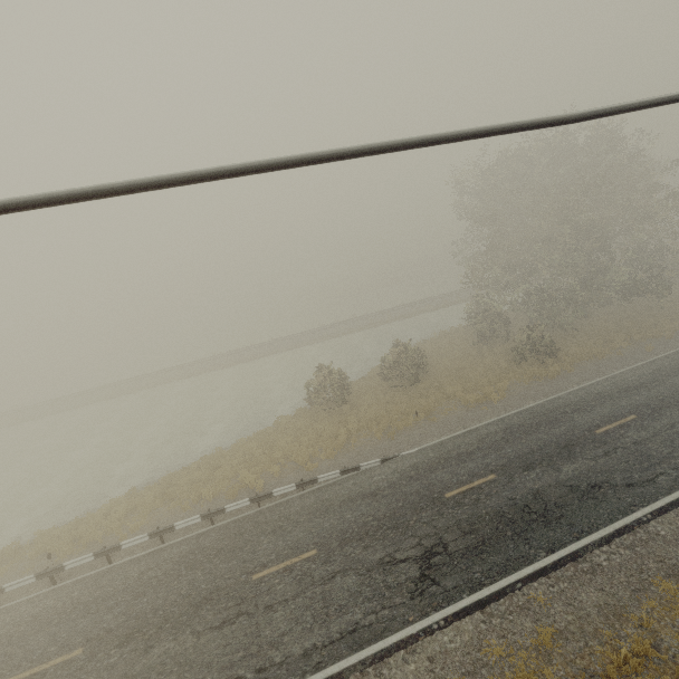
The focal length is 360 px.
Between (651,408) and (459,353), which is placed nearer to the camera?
(651,408)

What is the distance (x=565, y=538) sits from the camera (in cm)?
1106

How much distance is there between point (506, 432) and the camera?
1686 cm

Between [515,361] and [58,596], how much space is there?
26309 mm

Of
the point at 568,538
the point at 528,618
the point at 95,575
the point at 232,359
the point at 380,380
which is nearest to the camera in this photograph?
the point at 528,618

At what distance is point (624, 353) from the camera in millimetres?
22636

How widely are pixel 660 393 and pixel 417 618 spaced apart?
52.0 ft

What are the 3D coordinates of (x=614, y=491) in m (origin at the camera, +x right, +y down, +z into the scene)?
(9.35, 5.18, 12.29)

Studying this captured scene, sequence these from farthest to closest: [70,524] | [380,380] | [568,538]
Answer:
[380,380]
[70,524]
[568,538]

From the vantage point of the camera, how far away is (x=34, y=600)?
524 inches

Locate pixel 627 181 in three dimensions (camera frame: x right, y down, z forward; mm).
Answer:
(19919, -10953, 24729)

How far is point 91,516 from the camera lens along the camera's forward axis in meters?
17.4

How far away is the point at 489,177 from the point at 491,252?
243 inches

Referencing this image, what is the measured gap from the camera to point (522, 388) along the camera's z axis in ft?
69.5

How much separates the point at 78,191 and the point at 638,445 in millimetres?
18595

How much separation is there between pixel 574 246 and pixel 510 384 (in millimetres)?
11759

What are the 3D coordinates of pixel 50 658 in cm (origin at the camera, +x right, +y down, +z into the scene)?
(-866, 955, 1081)

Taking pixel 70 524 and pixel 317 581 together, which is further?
pixel 70 524

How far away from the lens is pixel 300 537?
43.6ft

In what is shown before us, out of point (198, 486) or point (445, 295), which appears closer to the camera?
point (198, 486)

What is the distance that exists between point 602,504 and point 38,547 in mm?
22870
